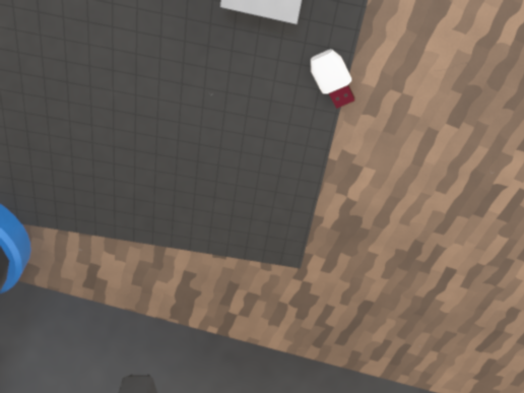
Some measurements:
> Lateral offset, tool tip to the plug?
0.8 centimeters to the left
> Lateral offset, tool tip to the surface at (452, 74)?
6.1 centimeters to the right
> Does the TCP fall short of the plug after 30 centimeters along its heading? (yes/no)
No
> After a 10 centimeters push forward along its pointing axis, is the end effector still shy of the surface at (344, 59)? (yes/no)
Yes
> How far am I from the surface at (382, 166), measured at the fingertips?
28.9 centimeters
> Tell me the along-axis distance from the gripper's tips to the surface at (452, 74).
26.1 centimeters
